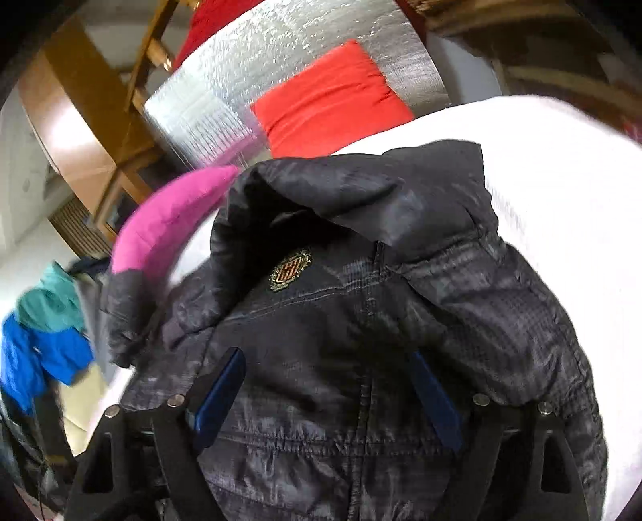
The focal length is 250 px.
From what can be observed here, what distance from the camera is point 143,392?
0.242 meters

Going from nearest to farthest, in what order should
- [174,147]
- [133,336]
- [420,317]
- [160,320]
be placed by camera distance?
[420,317] → [133,336] → [160,320] → [174,147]

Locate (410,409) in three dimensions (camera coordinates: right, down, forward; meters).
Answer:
(0.040, 0.061, 0.100)

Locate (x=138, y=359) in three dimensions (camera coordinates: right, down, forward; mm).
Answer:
(-316, 133, 312)

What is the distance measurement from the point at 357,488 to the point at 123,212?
3.814 feet

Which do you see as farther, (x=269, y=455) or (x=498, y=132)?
(x=498, y=132)

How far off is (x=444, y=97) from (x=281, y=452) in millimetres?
932

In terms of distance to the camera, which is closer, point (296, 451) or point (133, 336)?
point (296, 451)

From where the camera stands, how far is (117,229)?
0.818m

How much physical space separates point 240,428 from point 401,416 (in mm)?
101

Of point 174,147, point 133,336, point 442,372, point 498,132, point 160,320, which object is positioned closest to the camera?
point 442,372

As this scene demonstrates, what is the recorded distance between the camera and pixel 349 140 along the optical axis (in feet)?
1.753

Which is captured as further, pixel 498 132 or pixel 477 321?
pixel 498 132

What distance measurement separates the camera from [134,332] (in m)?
0.314

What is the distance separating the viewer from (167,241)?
44.9 cm

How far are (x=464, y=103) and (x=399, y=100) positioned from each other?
31.9 centimetres

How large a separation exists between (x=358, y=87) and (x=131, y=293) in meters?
0.722

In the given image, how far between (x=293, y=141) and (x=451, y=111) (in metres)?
0.415

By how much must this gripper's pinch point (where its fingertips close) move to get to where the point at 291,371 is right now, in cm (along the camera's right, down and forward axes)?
(-2.3, 2.1, 1.9)

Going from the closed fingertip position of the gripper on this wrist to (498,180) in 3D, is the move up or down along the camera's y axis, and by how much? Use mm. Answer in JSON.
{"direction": "up", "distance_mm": 136}

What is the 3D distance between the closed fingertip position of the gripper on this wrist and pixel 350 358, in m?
0.017

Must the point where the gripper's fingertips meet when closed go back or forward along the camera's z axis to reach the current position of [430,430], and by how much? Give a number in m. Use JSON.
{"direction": "back", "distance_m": 0.041}

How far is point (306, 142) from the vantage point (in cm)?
57.6

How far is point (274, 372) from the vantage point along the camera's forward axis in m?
0.155

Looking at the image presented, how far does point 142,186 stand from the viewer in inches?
26.74

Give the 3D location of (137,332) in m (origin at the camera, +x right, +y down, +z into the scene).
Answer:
(-0.314, 0.087, 0.316)

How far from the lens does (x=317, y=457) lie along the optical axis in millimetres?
101
